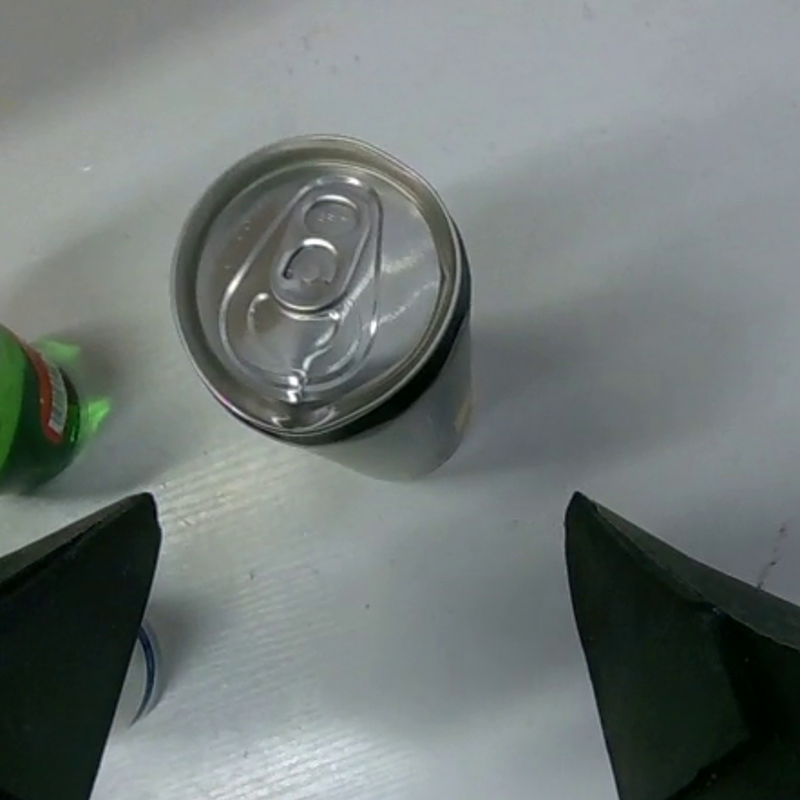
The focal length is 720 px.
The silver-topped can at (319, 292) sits 2 inches from the gripper's fingertips.
